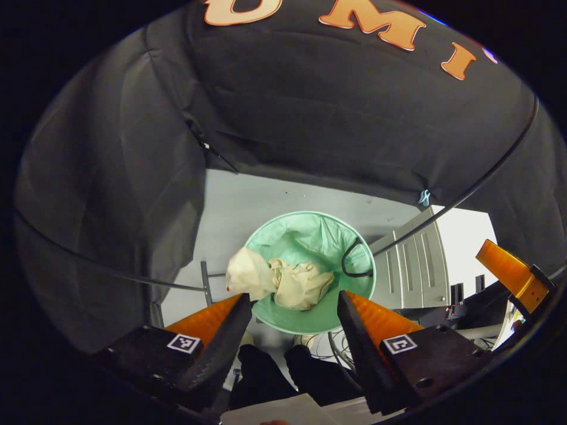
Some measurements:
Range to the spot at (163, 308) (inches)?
Around 25.3 inches
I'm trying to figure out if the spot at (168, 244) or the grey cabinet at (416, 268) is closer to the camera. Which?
The grey cabinet at (416, 268)
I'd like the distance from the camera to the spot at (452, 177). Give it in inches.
Around 27.1 inches
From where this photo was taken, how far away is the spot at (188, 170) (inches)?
Around 29.6 inches
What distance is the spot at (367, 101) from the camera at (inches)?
Around 19.2 inches
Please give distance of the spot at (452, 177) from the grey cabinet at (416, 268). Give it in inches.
Around 24.2 inches
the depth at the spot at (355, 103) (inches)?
Around 19.9 inches
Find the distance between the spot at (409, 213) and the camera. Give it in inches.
Around 43.1 inches
